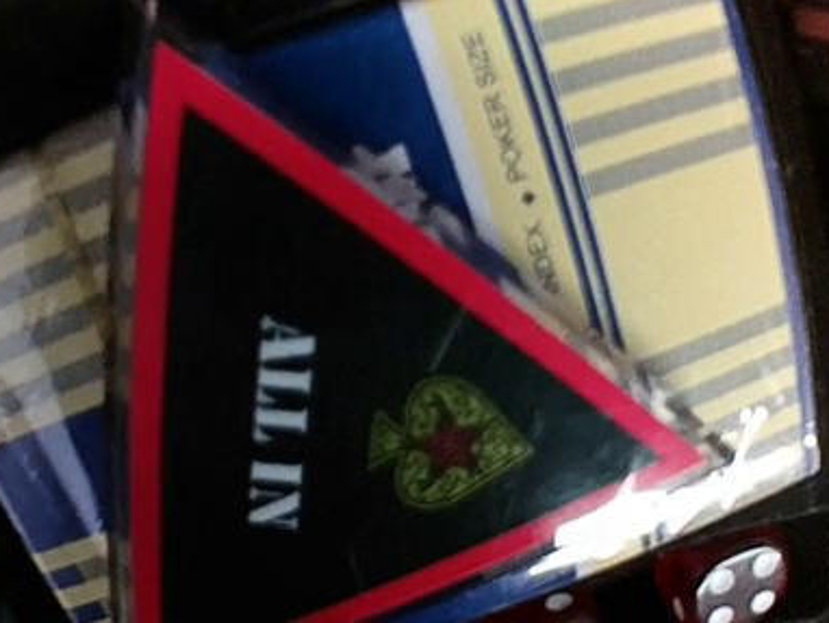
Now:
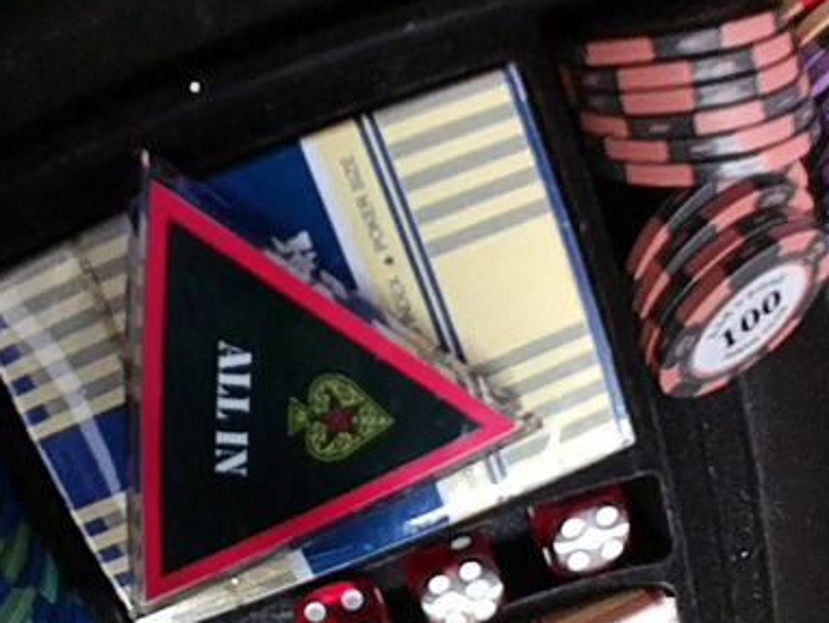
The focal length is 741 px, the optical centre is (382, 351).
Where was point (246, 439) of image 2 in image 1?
[299, 474]
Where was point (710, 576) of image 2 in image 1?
out of view
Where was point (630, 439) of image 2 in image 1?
[814, 467]
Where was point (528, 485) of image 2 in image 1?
[685, 528]
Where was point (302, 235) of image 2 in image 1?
[398, 150]
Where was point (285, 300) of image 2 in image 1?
[374, 249]
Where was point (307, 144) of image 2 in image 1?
[410, 10]
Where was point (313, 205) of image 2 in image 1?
[417, 104]
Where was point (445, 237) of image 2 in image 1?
[610, 168]
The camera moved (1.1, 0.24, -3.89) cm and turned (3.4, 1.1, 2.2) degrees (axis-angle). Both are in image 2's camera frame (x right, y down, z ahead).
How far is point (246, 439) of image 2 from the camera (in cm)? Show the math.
Same point in image 1: (299, 474)
Lens distortion: small
With the camera's turn undone = (299, 474) rotated by (-3.4, -1.1, -2.2) degrees = (289, 523)
Shift in y = 523 - 439 = 84 px
Pixels from centre = 523 - 351 = 172 px
Depth = (focal length × move down - pixels from centre × move ahead) / shift = (741 × 0.24 - 172 × (-3.89)) / 84 = (177.84 - (-669.08)) / 84 = 846.92 / 84 = 10.1 cm
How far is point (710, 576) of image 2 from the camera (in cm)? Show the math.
Same point in image 1: out of view, so can't triangulate
Depth by eye ≈ 14.8 cm
